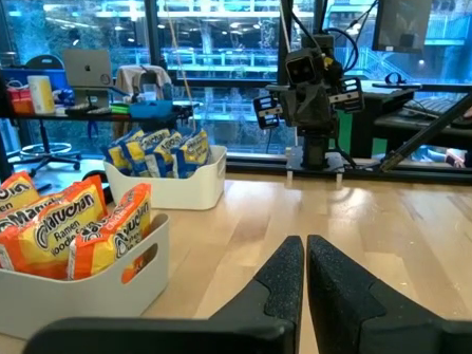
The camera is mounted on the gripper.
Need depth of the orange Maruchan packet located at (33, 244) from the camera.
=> 27.3 centimetres from the camera.
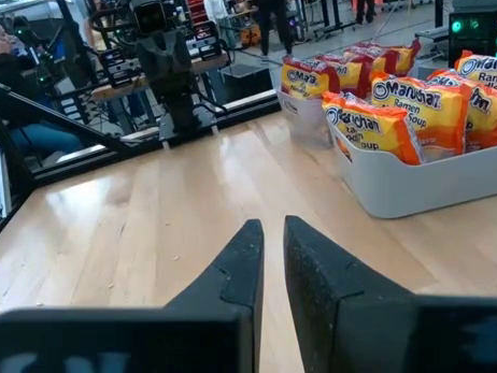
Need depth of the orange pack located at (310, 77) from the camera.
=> 54.4 centimetres from the camera.
